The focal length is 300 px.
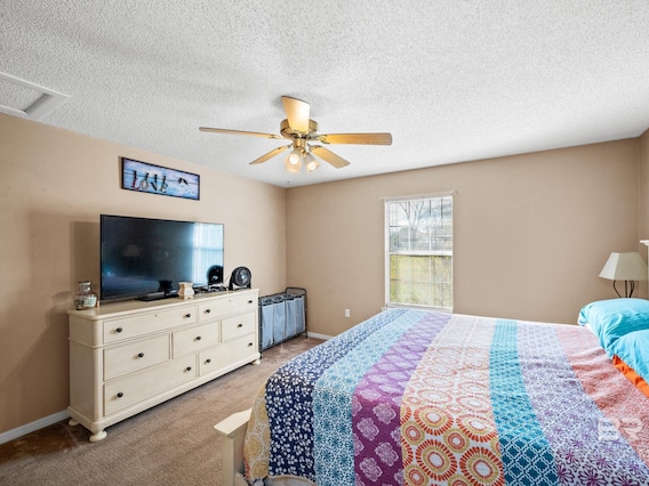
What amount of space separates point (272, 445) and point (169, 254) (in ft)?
7.61

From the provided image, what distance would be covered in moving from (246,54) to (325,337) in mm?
3907

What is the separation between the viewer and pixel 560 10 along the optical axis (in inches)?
49.6

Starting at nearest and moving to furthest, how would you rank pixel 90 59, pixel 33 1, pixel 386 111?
pixel 33 1 → pixel 90 59 → pixel 386 111

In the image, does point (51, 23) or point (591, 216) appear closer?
point (51, 23)

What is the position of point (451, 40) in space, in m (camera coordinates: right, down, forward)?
(0.64, -1.02, 1.46)

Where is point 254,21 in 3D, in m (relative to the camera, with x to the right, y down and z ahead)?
(-0.32, -1.02, 1.37)

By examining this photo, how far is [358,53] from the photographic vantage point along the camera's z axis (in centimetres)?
157

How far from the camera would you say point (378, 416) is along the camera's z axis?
1230 mm

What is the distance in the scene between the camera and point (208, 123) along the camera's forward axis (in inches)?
98.1

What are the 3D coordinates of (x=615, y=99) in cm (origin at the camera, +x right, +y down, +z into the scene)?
(206, -101, 201)

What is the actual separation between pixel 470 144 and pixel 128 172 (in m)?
3.44

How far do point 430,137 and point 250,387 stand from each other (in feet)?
9.94

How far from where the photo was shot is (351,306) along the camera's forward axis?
14.3 ft

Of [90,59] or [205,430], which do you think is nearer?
[90,59]

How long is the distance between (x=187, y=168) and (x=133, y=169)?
0.61 metres

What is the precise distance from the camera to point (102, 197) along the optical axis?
2.88 metres

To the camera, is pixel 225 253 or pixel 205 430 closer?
pixel 205 430

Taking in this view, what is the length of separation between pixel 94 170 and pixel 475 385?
3472mm

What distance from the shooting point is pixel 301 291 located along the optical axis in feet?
15.9

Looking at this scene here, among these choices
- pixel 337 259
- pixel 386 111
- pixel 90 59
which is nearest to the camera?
pixel 90 59

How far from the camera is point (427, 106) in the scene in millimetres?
2146

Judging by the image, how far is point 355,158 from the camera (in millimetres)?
3396
